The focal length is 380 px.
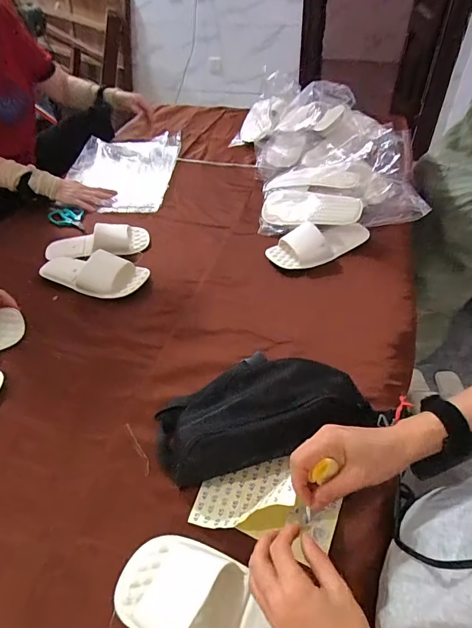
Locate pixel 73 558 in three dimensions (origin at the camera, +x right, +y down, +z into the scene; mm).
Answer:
(-198, 299, 460)

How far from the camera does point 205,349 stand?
661 millimetres

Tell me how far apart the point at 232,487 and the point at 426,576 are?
0.242 meters

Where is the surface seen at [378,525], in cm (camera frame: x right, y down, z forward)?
(17.3, 25.6, 45.5)

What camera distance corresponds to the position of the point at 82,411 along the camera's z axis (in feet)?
1.923

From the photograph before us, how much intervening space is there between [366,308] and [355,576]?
0.442m

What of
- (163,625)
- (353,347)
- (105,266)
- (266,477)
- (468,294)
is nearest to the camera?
(163,625)

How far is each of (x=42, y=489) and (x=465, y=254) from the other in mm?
1308

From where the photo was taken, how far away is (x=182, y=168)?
1.135 metres

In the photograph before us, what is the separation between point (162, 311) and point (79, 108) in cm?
87.9

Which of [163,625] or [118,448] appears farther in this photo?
[118,448]

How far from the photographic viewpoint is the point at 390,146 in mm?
833

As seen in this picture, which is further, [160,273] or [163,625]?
[160,273]

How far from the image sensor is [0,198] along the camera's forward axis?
0.965 meters

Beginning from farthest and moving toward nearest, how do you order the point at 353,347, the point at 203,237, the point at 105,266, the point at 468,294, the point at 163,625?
the point at 468,294, the point at 203,237, the point at 105,266, the point at 353,347, the point at 163,625

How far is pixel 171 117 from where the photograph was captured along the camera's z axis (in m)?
1.263

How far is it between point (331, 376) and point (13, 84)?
1.162m

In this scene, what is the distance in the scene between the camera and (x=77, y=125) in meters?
1.243

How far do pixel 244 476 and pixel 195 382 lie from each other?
0.174m

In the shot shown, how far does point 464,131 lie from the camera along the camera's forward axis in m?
1.309

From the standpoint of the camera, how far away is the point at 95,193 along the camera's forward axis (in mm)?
994

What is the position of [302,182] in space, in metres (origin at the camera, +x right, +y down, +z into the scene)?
(0.159, -0.314, 0.897)
